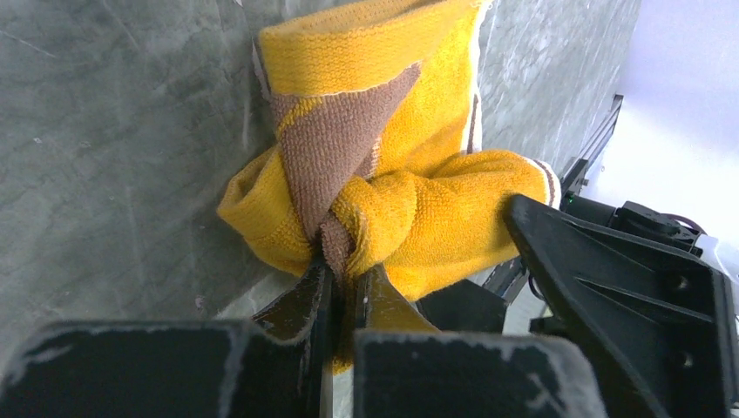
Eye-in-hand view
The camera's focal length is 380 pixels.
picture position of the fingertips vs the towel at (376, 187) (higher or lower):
Lower.
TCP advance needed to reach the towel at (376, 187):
0.6 cm.
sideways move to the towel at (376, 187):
Right by 0.9 cm.
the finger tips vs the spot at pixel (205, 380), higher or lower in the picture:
Higher.
